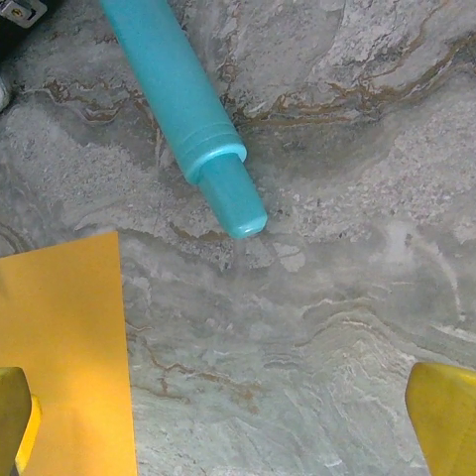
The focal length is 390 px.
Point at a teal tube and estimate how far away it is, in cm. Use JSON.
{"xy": [205, 143], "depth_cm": 17.3}
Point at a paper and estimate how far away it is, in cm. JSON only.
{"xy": [42, 309], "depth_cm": 27.5}
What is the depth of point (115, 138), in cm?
24.4
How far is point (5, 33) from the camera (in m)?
0.28
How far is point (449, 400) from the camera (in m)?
0.08
